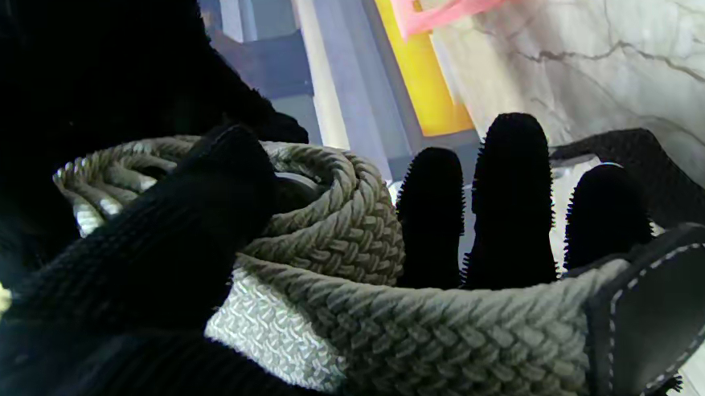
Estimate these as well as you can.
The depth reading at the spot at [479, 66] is 43.2 centimetres.
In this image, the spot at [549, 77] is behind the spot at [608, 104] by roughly 6.2 centimetres.
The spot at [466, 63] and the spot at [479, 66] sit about 4.6 centimetres from each other.
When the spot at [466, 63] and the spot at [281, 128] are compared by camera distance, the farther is the spot at [466, 63].
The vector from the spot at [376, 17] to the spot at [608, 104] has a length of 45.1 centimetres.
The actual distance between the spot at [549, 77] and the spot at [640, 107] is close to 9.6 centimetres.
